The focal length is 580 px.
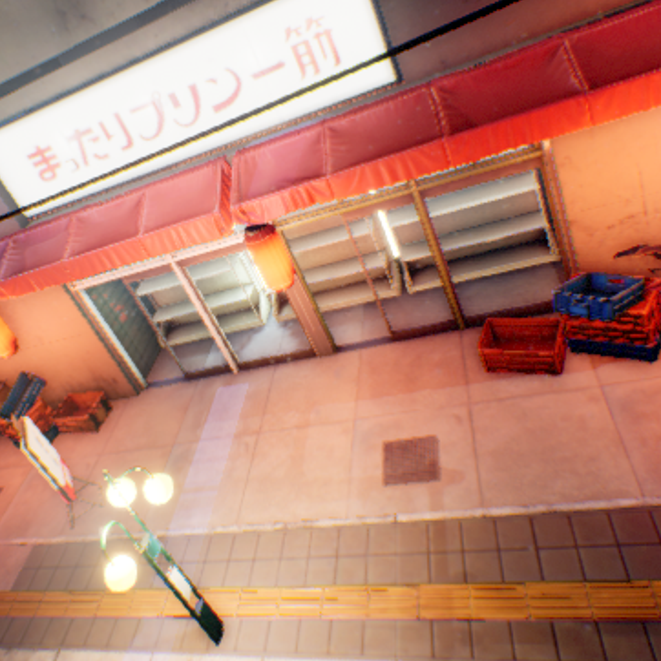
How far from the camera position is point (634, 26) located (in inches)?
235

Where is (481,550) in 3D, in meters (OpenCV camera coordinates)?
(1.44, 2.16, 6.59)

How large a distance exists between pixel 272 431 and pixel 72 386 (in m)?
4.54

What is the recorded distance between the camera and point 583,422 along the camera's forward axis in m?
7.35

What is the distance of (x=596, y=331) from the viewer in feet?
25.5

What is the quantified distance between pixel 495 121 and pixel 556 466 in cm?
375

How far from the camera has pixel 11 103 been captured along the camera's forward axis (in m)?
7.19

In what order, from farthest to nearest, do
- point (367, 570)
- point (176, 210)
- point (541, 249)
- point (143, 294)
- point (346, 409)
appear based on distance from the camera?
point (143, 294) > point (541, 249) > point (346, 409) > point (176, 210) > point (367, 570)

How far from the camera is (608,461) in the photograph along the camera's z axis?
691cm

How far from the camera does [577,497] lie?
671 centimetres

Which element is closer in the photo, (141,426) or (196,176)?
(196,176)

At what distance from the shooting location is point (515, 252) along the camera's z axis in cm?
997

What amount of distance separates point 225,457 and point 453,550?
3.51m

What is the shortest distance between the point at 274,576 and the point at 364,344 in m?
3.84

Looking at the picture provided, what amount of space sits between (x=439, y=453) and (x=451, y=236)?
12.8ft

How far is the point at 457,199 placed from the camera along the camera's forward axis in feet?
30.9

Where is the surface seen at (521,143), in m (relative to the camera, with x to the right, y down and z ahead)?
(1.90, -1.94, 6.15)

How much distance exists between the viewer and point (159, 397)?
10.5 meters

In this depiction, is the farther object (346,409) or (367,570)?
(346,409)

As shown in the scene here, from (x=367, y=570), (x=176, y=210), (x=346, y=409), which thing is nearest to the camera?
(x=367, y=570)

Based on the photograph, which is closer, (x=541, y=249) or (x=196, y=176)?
(x=196, y=176)

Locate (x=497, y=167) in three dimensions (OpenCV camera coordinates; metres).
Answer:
(2.02, -2.07, 7.49)

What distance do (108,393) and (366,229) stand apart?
5695mm
